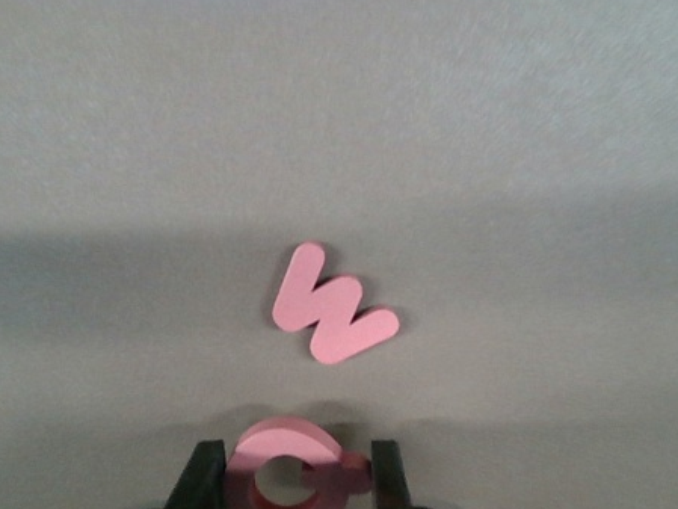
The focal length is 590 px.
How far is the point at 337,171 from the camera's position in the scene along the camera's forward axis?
0.17m

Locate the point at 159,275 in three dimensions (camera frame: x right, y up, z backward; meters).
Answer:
(-0.052, -0.006, -0.170)

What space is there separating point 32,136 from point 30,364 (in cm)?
6.7

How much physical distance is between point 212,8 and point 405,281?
0.09 m

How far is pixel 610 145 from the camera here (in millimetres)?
164

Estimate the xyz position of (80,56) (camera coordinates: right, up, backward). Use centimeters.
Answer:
(-7.2, 5.5, -16.1)

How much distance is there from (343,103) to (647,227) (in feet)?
0.31

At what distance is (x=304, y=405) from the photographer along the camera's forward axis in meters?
0.17

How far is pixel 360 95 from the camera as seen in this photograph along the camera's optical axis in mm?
163

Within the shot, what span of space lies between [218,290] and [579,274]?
0.10 m

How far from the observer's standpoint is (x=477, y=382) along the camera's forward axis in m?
0.17

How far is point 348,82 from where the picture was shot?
0.532ft

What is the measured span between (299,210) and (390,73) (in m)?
0.05

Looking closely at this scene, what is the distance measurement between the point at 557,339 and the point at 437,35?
9.4cm

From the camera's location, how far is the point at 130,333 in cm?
17.2

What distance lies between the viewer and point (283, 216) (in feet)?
0.55

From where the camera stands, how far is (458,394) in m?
0.17

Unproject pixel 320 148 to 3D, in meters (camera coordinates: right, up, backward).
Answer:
(-0.005, 0.030, -0.165)
